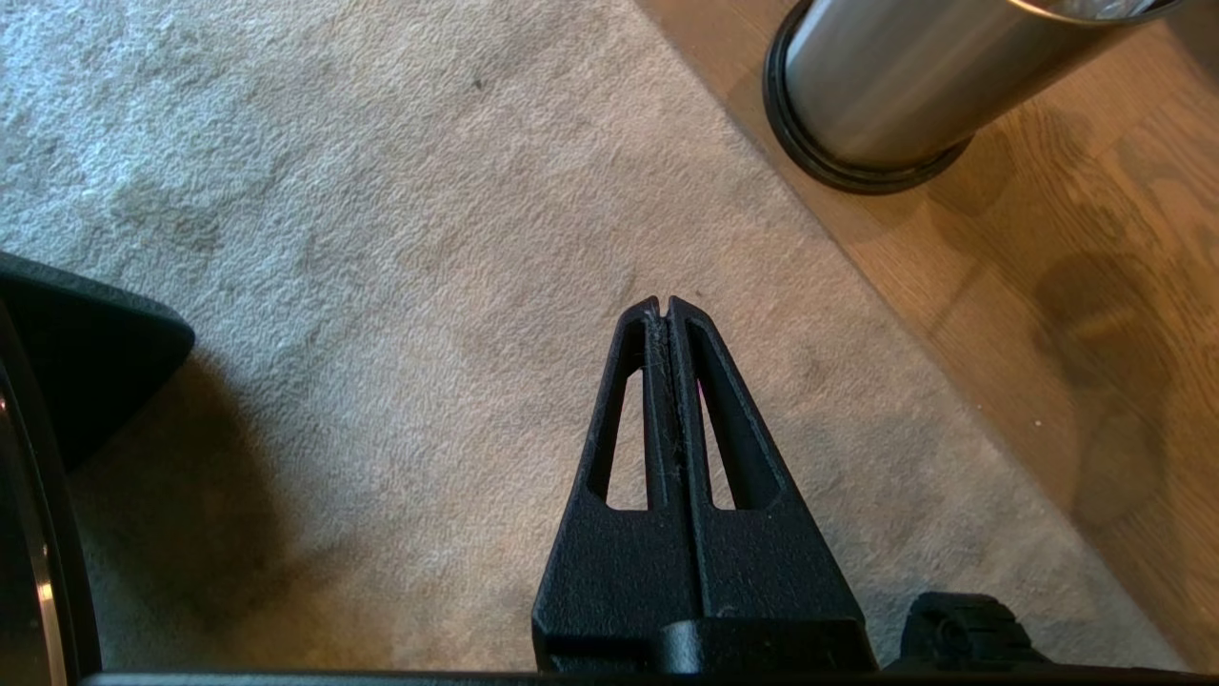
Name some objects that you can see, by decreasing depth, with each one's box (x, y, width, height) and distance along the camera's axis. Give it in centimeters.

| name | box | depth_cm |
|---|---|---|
| beige carpet | [0, 0, 1180, 669] | 64.5 |
| black plastic object | [763, 0, 208, 194] | 63.6 |
| stainless steel trash can | [763, 0, 421, 194] | 52.2 |
| black plastic object | [0, 252, 194, 218] | 50.5 |

